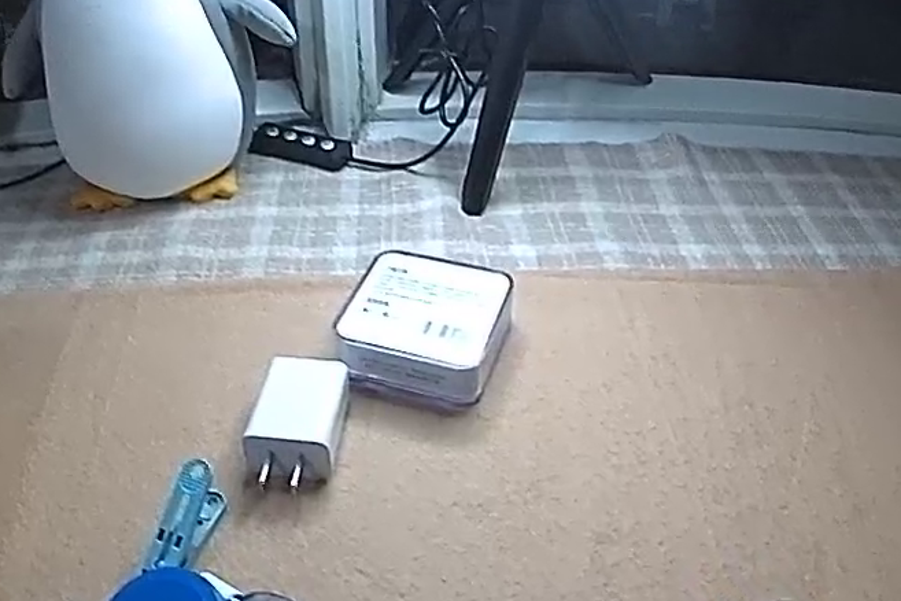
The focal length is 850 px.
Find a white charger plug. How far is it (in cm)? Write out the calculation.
Position in the image: (296, 427)
Opposite edges: (284, 487), (306, 357)
Size in the image = √((306 - 284)² + (487 - 357)²) = 132 px
True size ≈ 5.6 cm
Distance = focal length × true size / size in the image = 850 × 5.6 / 132 = 36.1 cm
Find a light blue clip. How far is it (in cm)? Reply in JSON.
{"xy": [183, 513], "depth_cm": 30.4}
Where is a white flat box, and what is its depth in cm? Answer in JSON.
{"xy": [427, 321], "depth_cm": 37.1}
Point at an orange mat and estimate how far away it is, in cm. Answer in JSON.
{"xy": [845, 534], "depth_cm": 30.4}
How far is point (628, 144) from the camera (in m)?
0.536
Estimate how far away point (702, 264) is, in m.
0.439
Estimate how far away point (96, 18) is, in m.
0.419
